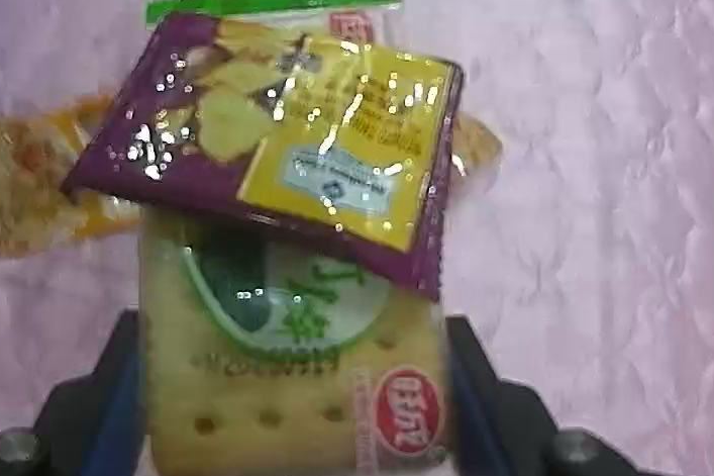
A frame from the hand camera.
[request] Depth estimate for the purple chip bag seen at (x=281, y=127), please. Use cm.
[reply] Around 10.9 cm.
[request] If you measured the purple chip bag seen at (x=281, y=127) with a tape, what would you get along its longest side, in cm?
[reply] Probably 6.5 cm.
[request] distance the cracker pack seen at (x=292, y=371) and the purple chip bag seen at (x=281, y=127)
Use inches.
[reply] It comes to 1.7 in.
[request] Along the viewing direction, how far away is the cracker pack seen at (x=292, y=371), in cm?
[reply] Maybe 9.2 cm.
